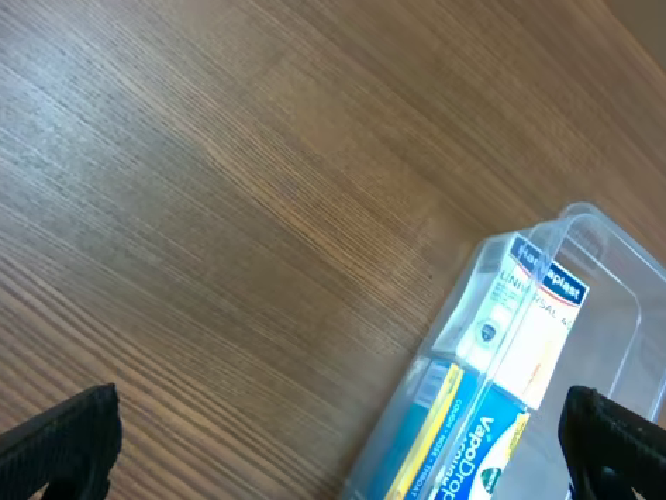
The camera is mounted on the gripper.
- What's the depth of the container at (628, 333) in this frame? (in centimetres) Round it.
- About 35 cm.
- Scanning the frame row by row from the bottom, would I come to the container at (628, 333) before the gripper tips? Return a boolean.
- False.
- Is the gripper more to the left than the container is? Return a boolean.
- True
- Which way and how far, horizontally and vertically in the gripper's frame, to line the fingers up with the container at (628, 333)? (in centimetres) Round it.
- Right 22 cm; down 14 cm.
